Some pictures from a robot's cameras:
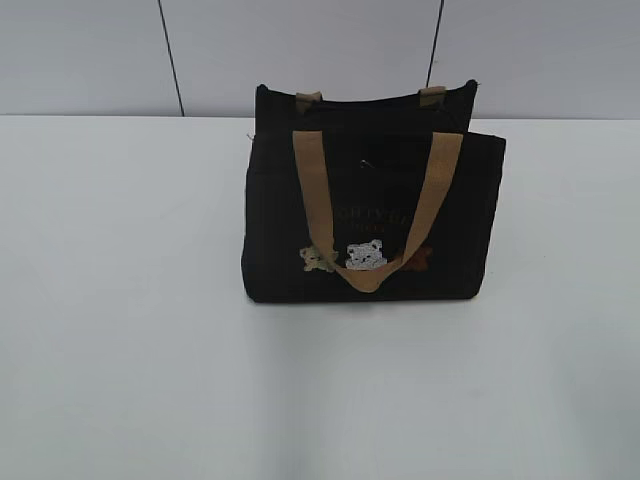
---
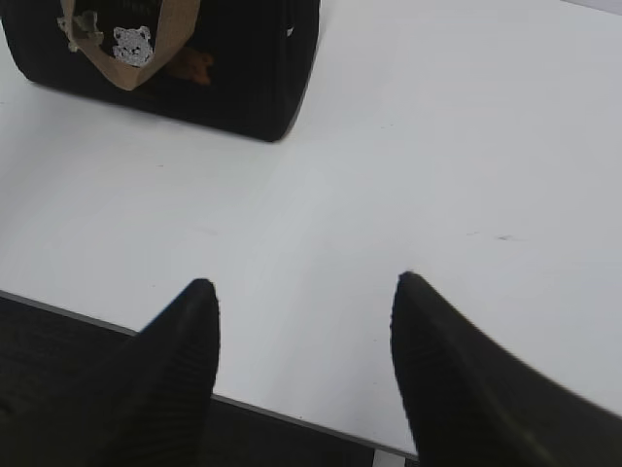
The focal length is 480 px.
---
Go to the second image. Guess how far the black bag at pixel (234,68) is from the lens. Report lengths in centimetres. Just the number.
37.2
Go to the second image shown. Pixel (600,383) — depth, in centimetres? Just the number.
33.2
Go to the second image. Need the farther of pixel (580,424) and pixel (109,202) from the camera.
pixel (109,202)
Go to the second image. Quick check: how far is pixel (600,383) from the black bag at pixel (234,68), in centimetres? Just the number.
34.9
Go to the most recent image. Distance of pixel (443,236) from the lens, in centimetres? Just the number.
38.7
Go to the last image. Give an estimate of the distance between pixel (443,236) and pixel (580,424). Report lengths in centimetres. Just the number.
33.1
